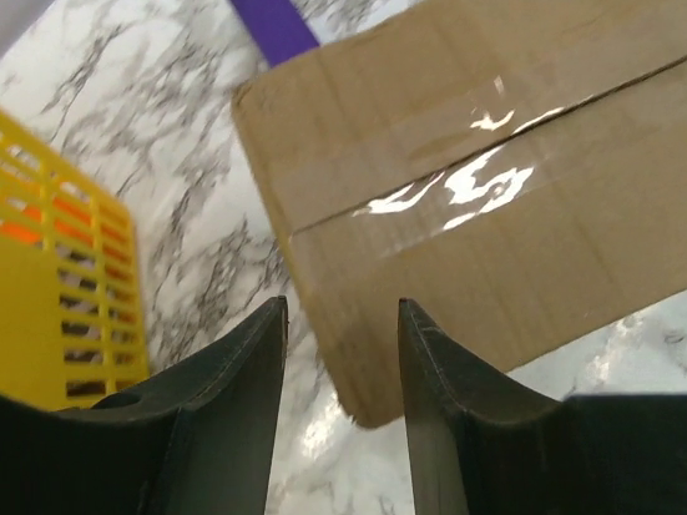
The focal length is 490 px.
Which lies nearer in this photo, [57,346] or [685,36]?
[685,36]

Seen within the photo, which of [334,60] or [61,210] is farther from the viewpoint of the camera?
[61,210]

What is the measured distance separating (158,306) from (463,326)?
279 mm

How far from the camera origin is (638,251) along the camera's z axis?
16.1cm

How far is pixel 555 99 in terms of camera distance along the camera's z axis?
7.03 inches

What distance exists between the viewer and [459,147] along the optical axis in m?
0.18

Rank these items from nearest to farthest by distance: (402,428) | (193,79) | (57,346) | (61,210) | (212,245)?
(57,346) → (61,210) → (402,428) → (212,245) → (193,79)

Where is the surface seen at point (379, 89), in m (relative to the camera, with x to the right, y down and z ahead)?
(0.014, -0.067, 0.193)

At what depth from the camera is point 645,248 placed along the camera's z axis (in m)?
0.16

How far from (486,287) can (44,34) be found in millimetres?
474

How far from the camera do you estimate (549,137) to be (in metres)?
0.17

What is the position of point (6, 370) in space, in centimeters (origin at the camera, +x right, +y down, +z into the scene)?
(-14.8, 5.0, 22.0)

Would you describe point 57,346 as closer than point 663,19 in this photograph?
No

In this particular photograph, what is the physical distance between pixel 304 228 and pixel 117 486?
0.435 feet

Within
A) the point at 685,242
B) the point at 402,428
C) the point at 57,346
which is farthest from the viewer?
the point at 402,428

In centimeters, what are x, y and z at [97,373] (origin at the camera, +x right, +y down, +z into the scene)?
(-14.3, 6.8, 29.0)

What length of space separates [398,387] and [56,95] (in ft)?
1.38

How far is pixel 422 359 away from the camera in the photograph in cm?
9.6

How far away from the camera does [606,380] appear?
0.32m

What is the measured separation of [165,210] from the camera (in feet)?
1.28

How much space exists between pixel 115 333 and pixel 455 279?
249 mm

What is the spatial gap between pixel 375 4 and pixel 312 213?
29.2cm

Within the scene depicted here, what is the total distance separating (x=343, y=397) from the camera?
0.546 feet
